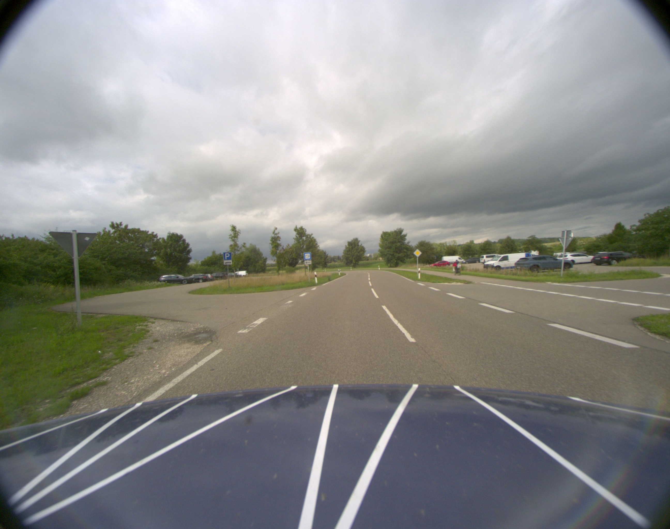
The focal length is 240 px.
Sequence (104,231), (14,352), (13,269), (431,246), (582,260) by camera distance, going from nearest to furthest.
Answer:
(14,352) → (13,269) → (582,260) → (104,231) → (431,246)

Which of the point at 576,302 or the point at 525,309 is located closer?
the point at 525,309

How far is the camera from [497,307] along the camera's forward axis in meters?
8.48

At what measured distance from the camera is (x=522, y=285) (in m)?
14.6

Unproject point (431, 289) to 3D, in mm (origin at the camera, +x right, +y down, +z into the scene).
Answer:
(5956, 1370, 14661)

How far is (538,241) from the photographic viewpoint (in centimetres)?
4202

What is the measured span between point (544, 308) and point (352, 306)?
21.9 ft

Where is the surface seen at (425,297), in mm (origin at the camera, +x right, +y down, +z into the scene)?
(4229, 1448, 11162)

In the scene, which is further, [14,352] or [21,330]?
[21,330]

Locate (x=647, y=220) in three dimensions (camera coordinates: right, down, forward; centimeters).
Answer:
(2995, -450, 2268)

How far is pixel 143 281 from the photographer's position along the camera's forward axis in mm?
29394

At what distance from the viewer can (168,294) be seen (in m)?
18.2

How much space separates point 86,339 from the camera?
5990 mm

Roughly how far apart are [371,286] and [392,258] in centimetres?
4992

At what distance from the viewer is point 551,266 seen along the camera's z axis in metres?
21.6

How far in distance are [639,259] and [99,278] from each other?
179 feet

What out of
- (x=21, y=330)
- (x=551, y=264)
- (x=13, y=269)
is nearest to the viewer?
(x=21, y=330)

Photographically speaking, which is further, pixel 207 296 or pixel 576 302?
pixel 207 296

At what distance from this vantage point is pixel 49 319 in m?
9.52

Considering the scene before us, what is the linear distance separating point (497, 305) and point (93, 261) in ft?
120

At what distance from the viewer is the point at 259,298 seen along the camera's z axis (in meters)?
12.8

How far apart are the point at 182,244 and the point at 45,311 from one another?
4373 cm

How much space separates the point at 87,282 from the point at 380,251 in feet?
193
